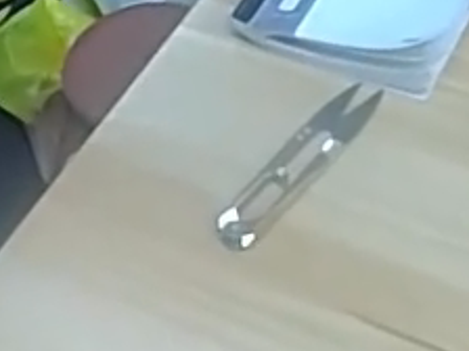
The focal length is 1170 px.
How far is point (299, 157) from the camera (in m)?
0.495
